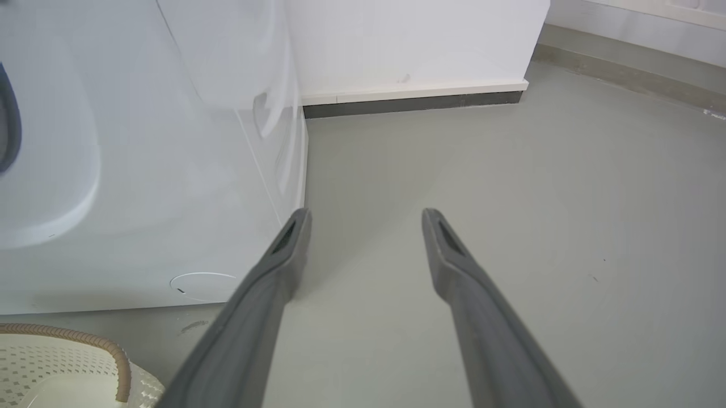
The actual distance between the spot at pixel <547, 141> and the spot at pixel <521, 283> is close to 18.1 inches.
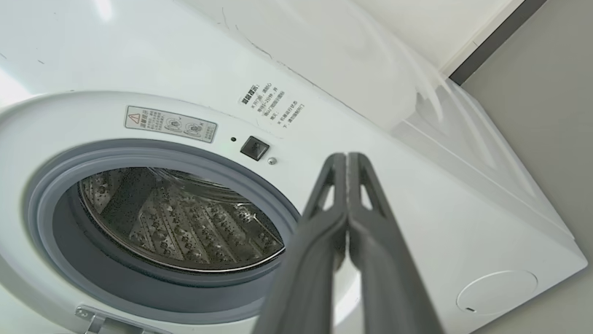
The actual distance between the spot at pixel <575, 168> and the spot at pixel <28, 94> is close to 28.6 inches.
